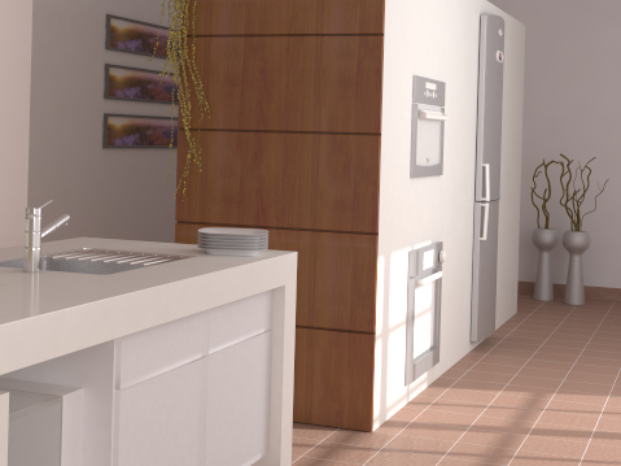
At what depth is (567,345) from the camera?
6.93m

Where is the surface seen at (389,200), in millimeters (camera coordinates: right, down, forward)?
(327, -137, 4811)

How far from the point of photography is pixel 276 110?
476cm

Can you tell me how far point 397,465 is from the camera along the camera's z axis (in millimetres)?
4275

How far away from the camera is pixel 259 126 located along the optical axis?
4.79 meters

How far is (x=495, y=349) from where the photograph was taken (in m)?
6.70

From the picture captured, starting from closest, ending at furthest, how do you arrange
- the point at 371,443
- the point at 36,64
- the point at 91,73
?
the point at 371,443 < the point at 36,64 < the point at 91,73

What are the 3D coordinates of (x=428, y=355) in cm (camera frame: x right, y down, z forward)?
(55, 57, 553)

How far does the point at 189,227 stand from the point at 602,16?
16.7ft

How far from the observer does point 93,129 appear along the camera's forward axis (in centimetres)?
790

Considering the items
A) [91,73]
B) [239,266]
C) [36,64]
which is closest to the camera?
[239,266]

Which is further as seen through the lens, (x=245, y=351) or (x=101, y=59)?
(x=101, y=59)

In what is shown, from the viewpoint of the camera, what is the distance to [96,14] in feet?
25.7

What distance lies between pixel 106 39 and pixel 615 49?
3859 mm

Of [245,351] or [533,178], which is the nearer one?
[245,351]

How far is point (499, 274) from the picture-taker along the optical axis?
24.5 ft

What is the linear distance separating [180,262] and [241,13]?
1.71 m

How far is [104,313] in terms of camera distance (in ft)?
8.59

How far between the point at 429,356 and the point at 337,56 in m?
1.64

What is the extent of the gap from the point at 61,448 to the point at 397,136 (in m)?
2.51

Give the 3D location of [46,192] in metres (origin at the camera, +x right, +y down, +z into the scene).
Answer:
(-1.71, -0.26, 7.37)

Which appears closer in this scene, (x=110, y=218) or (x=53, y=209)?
(x=53, y=209)

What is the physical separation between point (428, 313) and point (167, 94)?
13.4 feet
